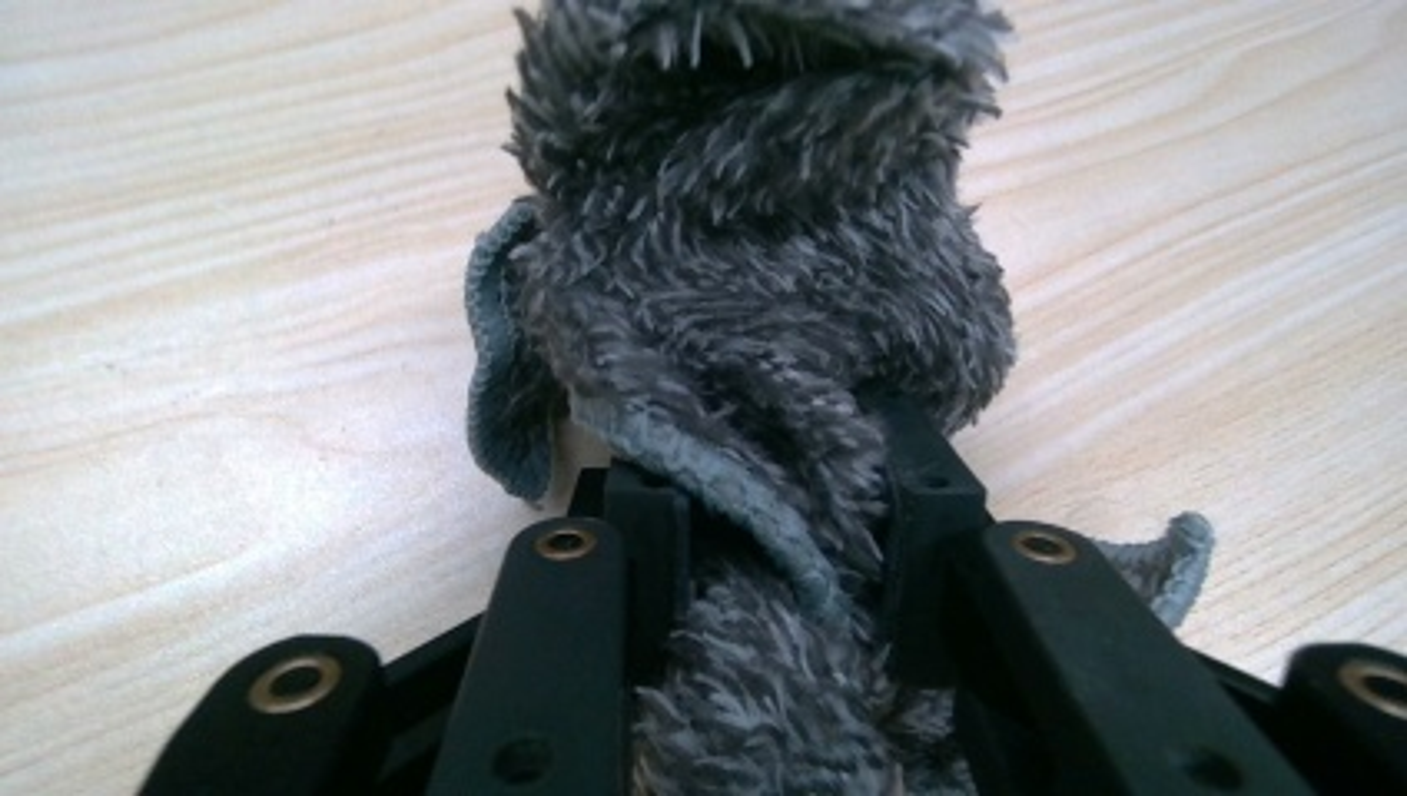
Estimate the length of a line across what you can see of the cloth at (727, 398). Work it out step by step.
Physical size ≈ 7.0 cm
Endpoints: (469, 398), (990, 398)
Size in pixels = 990 - 469 = 521 px
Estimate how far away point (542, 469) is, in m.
0.10
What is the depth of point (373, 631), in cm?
11.3
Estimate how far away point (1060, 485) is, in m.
0.13
